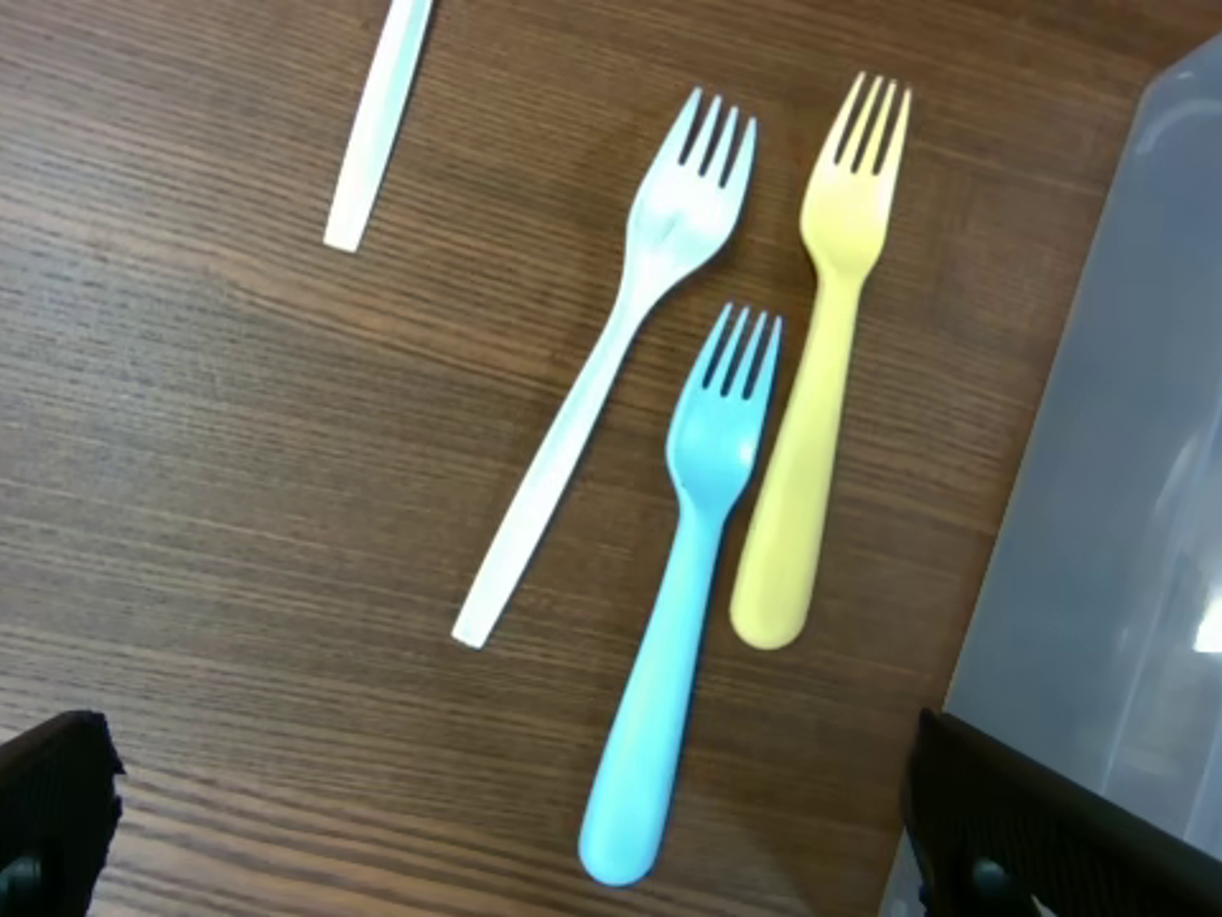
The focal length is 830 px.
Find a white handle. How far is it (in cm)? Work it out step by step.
Pixel: (553, 462)
Endpoints: (464, 643), (634, 303)
Span in the image = √((634 − 464)² + (643 − 303)²) = 380 px
Real span ≈ 10.3 cm
Distance from the camera = focal length × real span / span in the image = 830 × 10.3 / 380 = 22.5 cm
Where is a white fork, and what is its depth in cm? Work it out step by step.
Pixel: (691, 194)
Endpoints: (469, 642), (735, 109)
Span in the image = √((735 − 469)² + (642 − 109)²) = 596 px
Real span ≈ 16.6 cm
Distance from the camera = focal length × real span / span in the image = 830 × 16.6 / 596 = 23.1 cm
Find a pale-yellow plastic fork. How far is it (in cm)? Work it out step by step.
Pixel: (854, 177)
Endpoints: (760, 648), (871, 80)
Span in the image = √((871 − 760)² + (648 − 80)²) = 579 px
Real span ≈ 16.7 cm
Distance from the camera = focal length × real span / span in the image = 830 × 16.7 / 579 = 23.9 cm
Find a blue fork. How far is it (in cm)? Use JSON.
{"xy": [719, 421], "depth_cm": 22.8}
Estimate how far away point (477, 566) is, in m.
0.22
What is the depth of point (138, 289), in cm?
21.5
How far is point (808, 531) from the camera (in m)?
0.23
